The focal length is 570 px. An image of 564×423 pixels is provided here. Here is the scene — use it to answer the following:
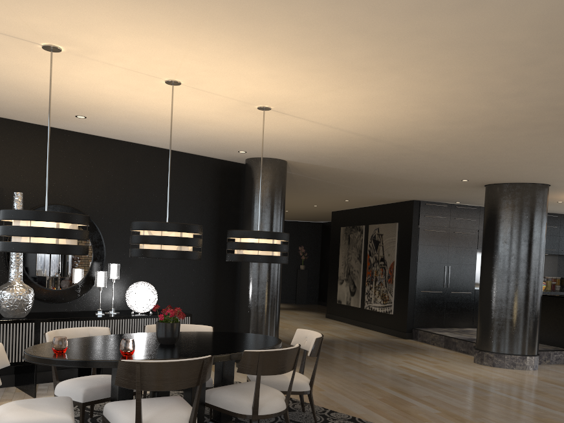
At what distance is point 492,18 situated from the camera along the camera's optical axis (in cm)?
306

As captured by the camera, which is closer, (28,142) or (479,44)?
(479,44)

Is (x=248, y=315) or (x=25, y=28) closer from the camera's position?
(x=25, y=28)

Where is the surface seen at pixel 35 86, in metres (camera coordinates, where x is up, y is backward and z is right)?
(0.99, -4.72, -1.97)

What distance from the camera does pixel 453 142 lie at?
599 cm

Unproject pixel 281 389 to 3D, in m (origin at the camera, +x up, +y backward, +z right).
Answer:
(-1.50, -4.72, 0.00)

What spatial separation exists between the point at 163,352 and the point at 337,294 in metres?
10.3

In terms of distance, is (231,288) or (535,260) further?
(535,260)

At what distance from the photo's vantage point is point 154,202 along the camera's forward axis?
6.98m

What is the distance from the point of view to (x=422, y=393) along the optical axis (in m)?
6.33

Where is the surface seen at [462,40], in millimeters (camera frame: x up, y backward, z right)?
(955, -3358, 1019)

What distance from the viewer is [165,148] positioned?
23.3 ft

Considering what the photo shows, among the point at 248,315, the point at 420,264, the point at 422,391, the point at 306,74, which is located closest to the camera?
the point at 306,74

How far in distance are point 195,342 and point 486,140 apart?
11.6 feet

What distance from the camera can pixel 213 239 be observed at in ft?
24.8

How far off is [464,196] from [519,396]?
4.70 meters

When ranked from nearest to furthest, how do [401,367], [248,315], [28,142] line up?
1. [28,142]
2. [248,315]
3. [401,367]

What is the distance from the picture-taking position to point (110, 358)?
140 inches

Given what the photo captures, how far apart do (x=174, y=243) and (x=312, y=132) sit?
2308 mm

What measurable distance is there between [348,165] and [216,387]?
4.15 metres

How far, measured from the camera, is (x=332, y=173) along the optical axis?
8.40m

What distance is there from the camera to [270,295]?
7.29 metres

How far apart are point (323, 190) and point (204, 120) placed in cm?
515
